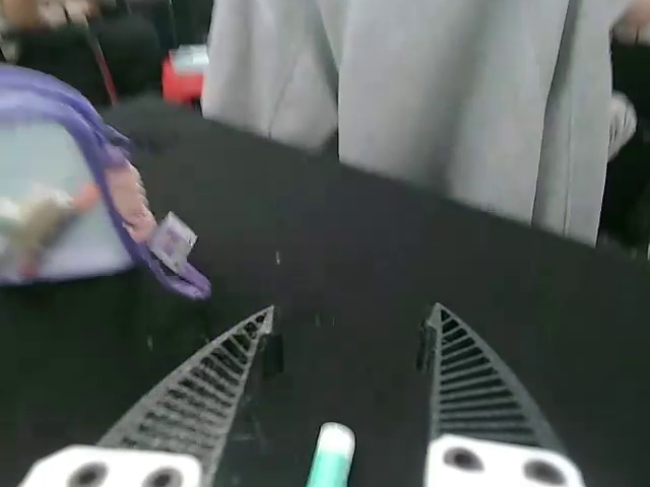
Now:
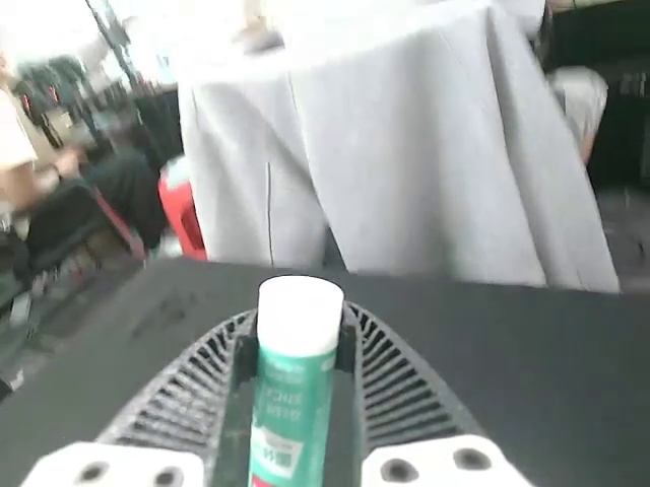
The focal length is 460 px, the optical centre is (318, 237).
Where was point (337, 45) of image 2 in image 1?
out of view
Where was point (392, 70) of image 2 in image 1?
out of view
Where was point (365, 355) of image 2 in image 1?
on the gripper
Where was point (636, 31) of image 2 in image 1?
out of view
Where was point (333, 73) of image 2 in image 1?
out of view
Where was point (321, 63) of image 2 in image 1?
out of view
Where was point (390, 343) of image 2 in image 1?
on the gripper
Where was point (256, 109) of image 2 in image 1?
out of view
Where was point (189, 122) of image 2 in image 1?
out of view
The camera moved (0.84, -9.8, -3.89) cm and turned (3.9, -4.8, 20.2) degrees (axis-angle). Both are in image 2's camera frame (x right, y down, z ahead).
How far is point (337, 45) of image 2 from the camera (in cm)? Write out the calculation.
In image 1: out of view, so can't triangulate
Estimated depth ≈ 51.5 cm
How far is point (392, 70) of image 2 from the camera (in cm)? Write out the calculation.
In image 1: out of view, so can't triangulate
Estimated depth ≈ 50.1 cm
